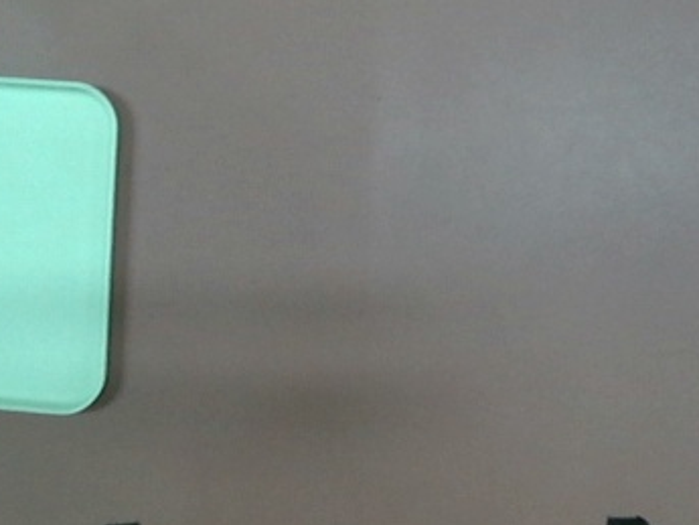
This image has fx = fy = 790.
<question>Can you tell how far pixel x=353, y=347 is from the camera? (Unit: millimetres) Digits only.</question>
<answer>634</answer>
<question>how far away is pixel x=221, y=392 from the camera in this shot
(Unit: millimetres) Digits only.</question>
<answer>653</answer>
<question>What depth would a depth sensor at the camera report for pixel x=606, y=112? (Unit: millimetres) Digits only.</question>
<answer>590</answer>
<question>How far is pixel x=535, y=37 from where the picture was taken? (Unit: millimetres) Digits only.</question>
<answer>593</answer>
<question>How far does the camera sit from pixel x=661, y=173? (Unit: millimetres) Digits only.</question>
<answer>587</answer>
